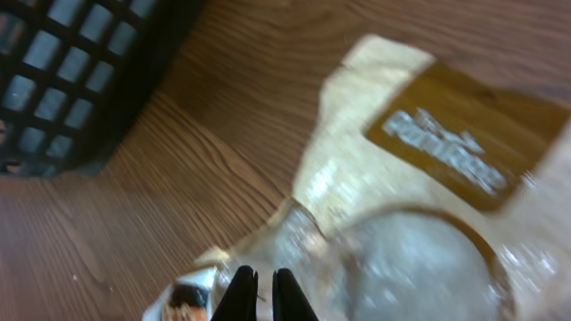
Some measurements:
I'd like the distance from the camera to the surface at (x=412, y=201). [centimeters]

roughly 15.1 centimeters

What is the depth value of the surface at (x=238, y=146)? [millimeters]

roughly 247 millimeters

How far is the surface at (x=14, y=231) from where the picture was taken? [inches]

roughly 15.7 inches

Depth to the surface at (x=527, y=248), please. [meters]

roughly 0.136 meters

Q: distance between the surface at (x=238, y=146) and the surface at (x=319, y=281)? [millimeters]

roughly 123 millimeters

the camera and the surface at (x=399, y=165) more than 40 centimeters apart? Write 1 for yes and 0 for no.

0

